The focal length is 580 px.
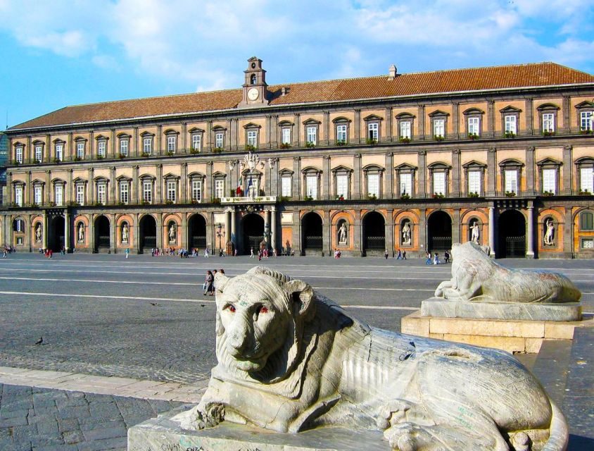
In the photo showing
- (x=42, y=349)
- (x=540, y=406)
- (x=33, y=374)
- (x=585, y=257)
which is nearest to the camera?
(x=540, y=406)

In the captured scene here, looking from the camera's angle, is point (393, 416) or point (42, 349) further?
point (42, 349)

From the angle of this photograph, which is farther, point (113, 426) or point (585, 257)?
point (585, 257)

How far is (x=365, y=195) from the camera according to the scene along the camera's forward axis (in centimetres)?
5119

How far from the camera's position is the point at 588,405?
13.4 feet

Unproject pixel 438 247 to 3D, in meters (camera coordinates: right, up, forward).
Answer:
(12.19, -1.91, 49.66)

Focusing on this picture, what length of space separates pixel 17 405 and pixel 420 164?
1812 inches

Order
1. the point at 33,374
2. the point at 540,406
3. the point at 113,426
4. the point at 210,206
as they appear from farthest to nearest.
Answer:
the point at 210,206
the point at 33,374
the point at 113,426
the point at 540,406

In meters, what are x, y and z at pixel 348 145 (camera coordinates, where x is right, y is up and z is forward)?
(4.56, 7.14, 51.59)

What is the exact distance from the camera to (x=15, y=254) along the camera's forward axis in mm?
58906

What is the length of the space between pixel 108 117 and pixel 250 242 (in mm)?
21231

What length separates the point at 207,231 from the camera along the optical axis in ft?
181

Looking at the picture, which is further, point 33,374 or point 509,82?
point 509,82

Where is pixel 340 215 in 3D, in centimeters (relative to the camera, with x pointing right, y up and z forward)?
(393, 85, 5156)

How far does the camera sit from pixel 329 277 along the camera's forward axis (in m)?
27.1

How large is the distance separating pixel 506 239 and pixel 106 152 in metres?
40.0

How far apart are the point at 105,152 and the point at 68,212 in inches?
295

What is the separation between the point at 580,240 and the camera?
45219 millimetres

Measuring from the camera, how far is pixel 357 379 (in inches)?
133

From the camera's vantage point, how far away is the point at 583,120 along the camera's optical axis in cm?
4597

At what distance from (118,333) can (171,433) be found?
28.6ft

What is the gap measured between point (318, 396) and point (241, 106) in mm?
53261

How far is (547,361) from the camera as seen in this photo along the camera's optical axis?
612cm
